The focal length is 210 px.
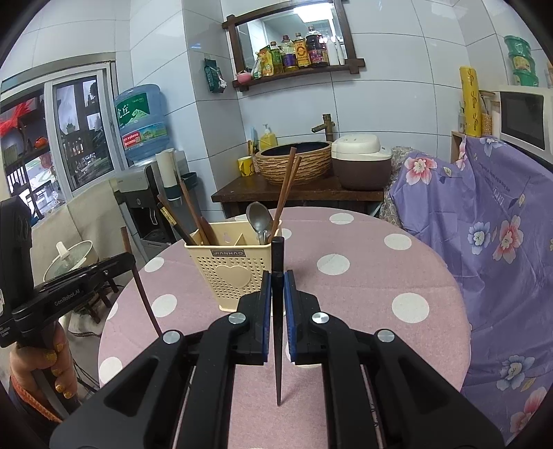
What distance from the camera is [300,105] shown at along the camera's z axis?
1081 mm

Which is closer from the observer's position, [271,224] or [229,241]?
[271,224]

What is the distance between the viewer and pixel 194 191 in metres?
1.13

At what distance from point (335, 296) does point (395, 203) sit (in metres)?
0.51

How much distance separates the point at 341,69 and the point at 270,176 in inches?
27.99

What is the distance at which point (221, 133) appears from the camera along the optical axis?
42.11 inches

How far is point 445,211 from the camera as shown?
58.0 cm

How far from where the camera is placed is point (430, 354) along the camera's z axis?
20.2cm

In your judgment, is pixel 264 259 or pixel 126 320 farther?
pixel 126 320

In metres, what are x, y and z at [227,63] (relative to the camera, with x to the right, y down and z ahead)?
(-0.308, -0.987, 1.019)

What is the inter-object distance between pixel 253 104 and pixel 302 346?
4.443 ft

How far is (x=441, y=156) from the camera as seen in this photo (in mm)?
912

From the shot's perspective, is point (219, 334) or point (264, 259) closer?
point (219, 334)

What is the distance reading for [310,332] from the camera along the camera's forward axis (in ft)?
0.23

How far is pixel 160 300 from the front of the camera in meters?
0.41

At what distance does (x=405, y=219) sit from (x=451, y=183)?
24.4cm

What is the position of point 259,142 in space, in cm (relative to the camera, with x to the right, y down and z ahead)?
(-11.3, -50.7, 127.2)
